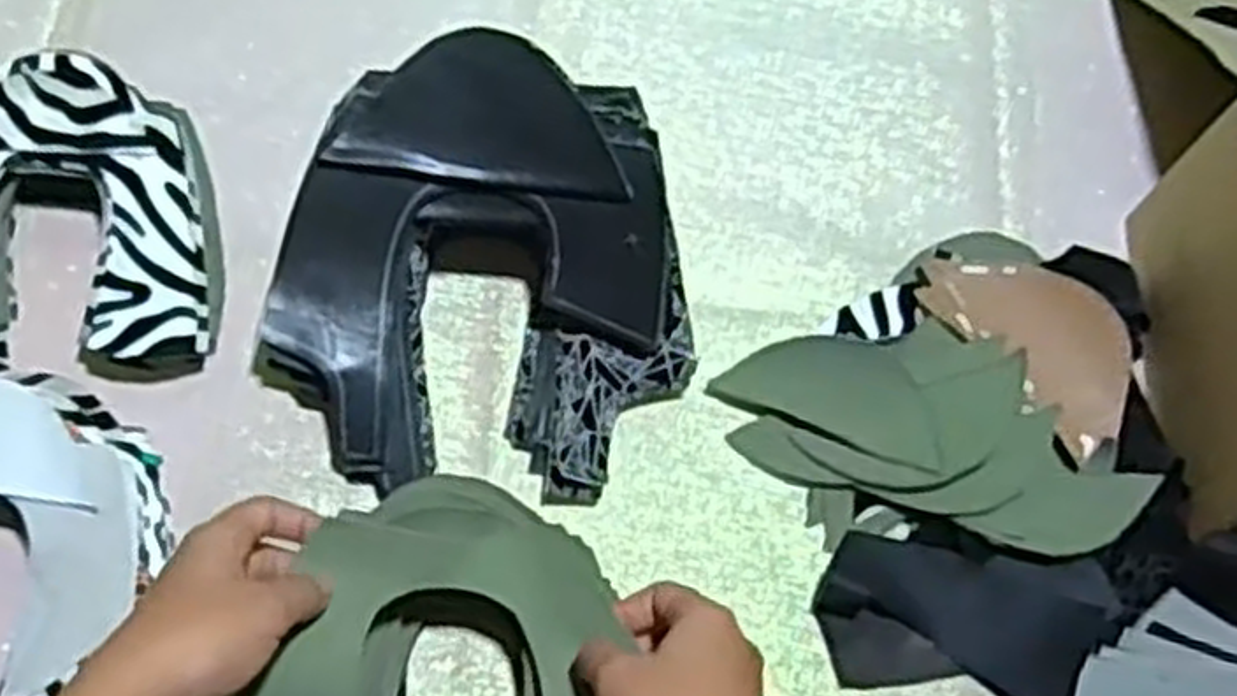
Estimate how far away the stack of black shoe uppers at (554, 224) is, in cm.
61.3
